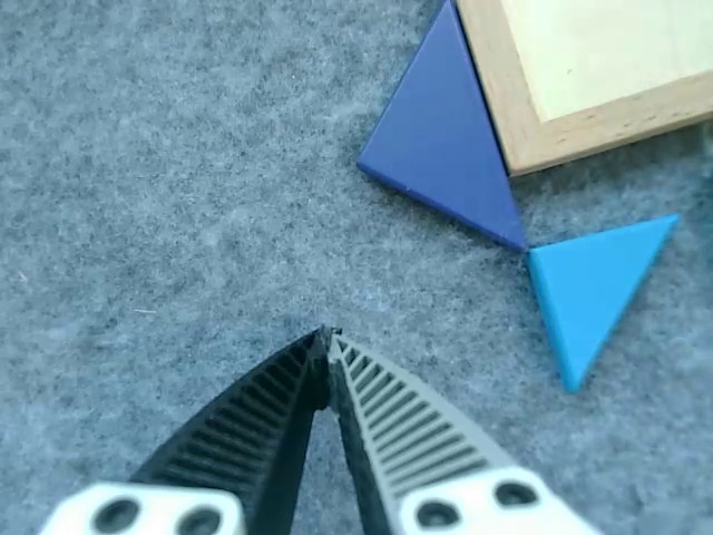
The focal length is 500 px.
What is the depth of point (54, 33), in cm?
15.3
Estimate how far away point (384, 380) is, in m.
0.104
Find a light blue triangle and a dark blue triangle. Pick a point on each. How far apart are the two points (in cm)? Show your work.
Light blue triangle: at (591, 284), depth: about 11.4 cm
Dark blue triangle: at (446, 146), depth: about 12.2 cm
Gap in the image plane: about 4.6 cm
Depth gap = 12.2 - 11.4 = 0.8 cm
Straight-line distance = sqrt(gap in the image plane^2 + depth gap^2) = sqrt(4.6^2 + 0.8^2) = 4.7 cm
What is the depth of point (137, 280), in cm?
14.4
